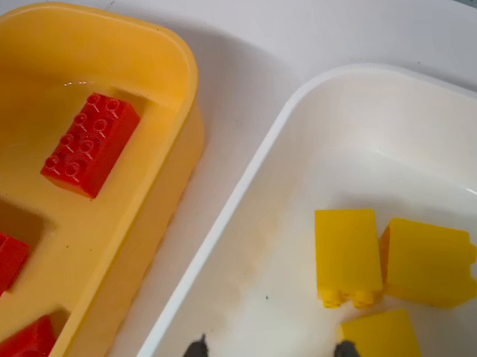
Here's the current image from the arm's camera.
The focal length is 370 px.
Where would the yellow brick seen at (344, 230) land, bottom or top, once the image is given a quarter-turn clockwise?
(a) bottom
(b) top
a

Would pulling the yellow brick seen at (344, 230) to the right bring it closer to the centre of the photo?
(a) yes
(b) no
b

